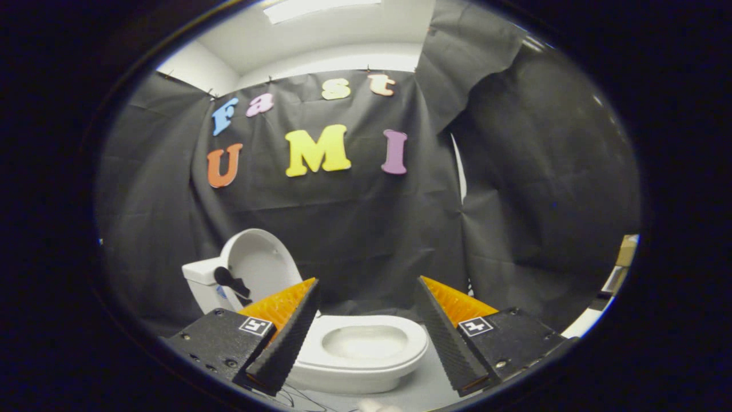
Point to a black cloth wall, then give the depth in inches. [354, 229], 42 inches
Is the spot at [472, 229] set back farther from the camera than the spot at [306, 233]? No.
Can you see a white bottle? No.
